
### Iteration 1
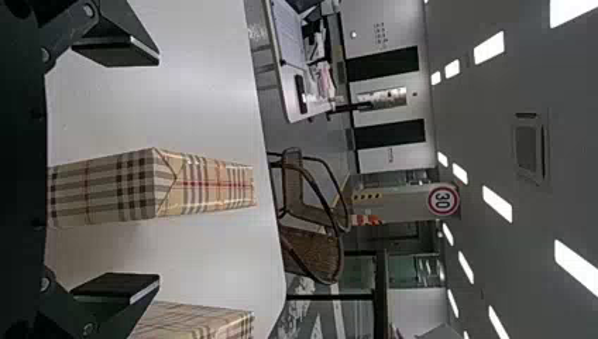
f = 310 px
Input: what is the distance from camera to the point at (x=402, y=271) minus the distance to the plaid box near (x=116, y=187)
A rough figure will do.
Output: 9.4 m
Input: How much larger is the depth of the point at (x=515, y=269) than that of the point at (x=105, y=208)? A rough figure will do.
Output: 4.3 m
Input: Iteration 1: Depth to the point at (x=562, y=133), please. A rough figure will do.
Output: 3.0 m

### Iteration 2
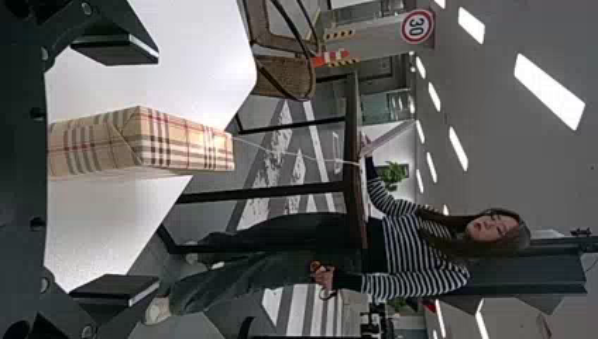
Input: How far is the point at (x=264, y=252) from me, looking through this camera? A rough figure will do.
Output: 1.4 m
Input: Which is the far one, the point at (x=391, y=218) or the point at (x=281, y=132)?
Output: The point at (x=281, y=132)
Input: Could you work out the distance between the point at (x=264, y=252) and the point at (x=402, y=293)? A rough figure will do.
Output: 0.6 m
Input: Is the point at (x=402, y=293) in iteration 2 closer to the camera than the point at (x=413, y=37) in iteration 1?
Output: Yes
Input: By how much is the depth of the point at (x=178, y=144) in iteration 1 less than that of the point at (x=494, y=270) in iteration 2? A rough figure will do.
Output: 1.1 m
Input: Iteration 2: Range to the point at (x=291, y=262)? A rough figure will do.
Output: 1.3 m
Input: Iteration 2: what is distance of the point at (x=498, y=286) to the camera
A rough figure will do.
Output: 1.4 m
